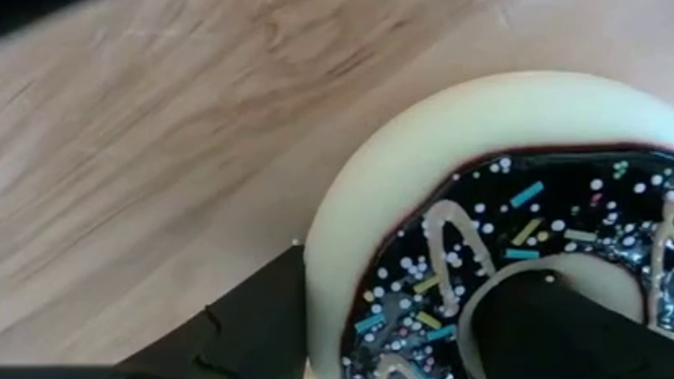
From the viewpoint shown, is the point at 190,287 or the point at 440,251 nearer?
the point at 440,251

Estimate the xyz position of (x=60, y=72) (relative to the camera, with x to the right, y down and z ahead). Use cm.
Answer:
(-4.9, -2.1, 9.3)

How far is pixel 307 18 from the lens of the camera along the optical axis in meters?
0.09

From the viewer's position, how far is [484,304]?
9.0cm

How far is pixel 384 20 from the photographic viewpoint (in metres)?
0.09

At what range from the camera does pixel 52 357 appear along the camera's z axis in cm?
12.1

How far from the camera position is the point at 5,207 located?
0.340ft

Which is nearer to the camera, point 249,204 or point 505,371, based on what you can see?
point 505,371

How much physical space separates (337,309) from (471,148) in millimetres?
34

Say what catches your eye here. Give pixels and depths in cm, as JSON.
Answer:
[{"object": "chocolate-iced donut", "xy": [538, 256], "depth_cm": 8.4}]

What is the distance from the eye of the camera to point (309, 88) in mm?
97

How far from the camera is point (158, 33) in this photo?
9.1cm

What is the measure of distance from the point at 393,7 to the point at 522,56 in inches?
1.02

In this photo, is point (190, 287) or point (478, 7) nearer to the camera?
point (478, 7)

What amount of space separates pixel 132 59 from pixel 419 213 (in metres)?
0.06

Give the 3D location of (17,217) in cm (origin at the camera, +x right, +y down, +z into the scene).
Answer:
(-6.3, 0.5, 10.5)

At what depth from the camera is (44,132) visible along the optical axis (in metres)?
0.10

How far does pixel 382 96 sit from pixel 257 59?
2.4 centimetres
